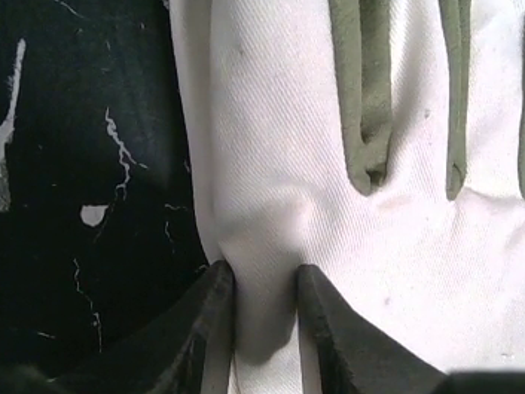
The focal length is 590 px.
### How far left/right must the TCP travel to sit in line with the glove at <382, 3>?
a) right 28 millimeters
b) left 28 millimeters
a)

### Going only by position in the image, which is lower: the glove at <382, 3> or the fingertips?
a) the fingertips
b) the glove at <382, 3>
a)

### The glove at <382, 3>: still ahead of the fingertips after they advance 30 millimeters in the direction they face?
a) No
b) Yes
b)

